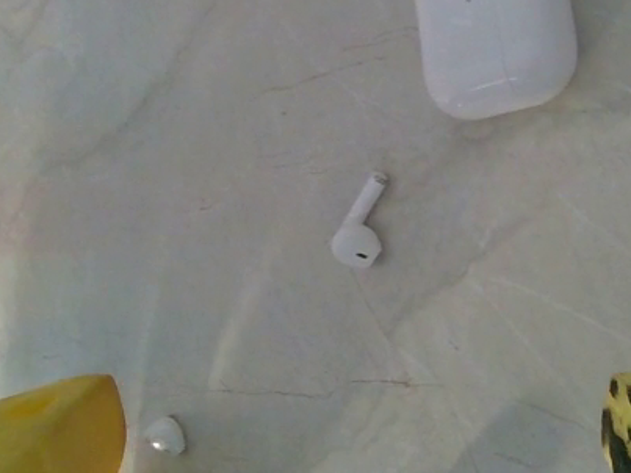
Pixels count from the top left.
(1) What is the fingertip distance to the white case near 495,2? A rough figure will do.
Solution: About 11 cm from the white case near 495,2.
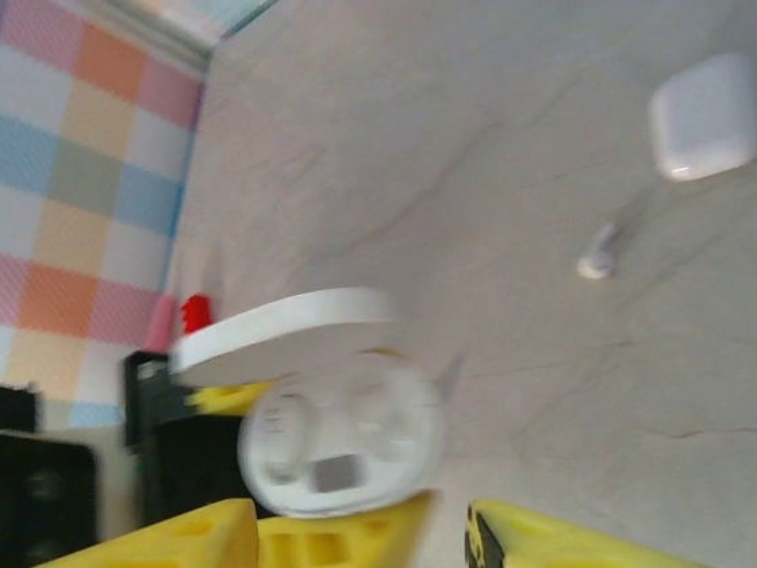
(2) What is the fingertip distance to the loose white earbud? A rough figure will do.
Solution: About 26 cm from the loose white earbud.
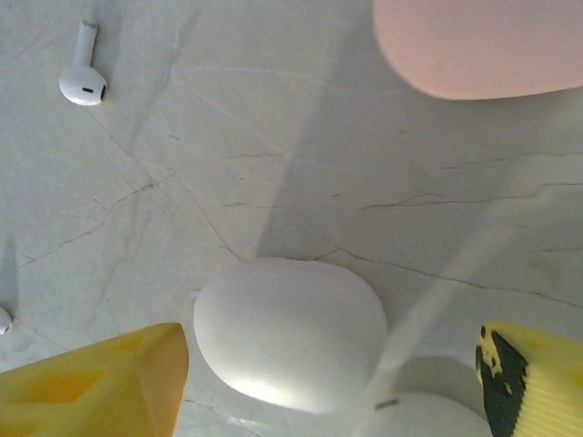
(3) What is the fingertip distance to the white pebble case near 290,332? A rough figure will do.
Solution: About 2 cm from the white pebble case near 290,332.
